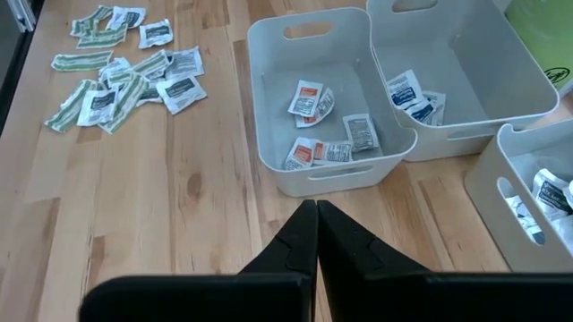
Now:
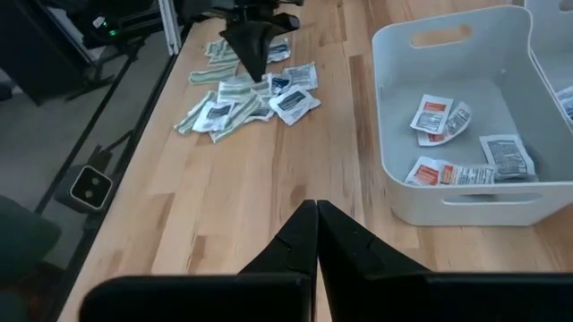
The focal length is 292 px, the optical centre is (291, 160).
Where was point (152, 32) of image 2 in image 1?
out of view
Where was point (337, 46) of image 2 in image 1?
[221, 29]
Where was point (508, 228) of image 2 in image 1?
[361, 189]
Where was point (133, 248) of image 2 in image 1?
[16, 263]
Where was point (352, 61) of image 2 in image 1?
[236, 46]
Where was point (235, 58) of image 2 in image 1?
[109, 40]
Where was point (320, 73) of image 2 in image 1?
[206, 59]
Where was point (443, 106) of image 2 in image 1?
[315, 91]
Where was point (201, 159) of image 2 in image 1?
[86, 157]
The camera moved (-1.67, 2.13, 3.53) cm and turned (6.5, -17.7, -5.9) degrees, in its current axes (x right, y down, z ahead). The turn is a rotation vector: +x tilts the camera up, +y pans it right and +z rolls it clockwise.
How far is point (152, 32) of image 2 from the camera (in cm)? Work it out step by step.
In image 1: out of view, so can't triangulate
Depth ≈ 64.6 cm
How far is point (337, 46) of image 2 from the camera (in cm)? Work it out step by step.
In image 1: (221, 29)
Lens distortion: small
With the camera's turn undone = (221, 29) rotated by (-6.5, 17.7, 5.9) degrees = (325, 68)
Shift in y = 68 − 46 = 22 px
Pixels from centre = 68 − 160 = -92 px
Depth = (focal length × move down − pixels from centre × move ahead) ÷ shift = (292 × 2.13 − (-92) × 3.53) ÷ 22 = (621.96 − (-324.76)) ÷ 22 = 946.72 ÷ 22 = 43.0 cm
